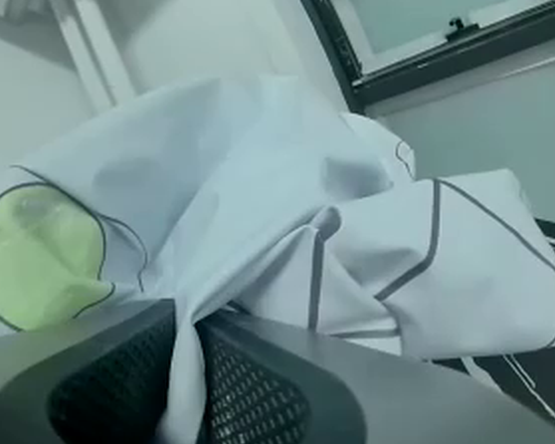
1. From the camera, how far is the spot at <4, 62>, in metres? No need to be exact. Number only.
0.87
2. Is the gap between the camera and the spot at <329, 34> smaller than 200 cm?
Yes.
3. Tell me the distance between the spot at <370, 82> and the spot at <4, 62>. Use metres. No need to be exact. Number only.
1.63
